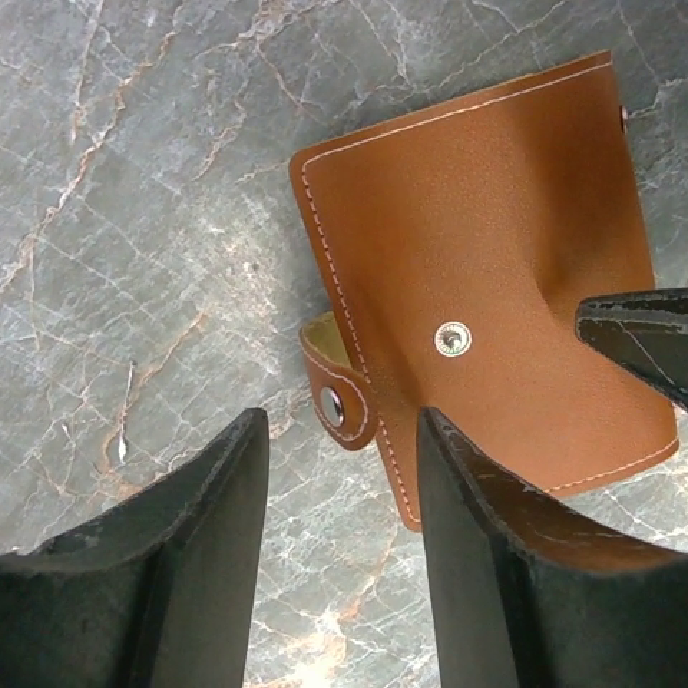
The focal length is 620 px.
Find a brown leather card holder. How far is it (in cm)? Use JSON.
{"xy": [470, 211], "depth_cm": 14.0}
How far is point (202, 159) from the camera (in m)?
0.161
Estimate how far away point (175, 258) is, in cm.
17.0
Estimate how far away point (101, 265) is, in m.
0.172
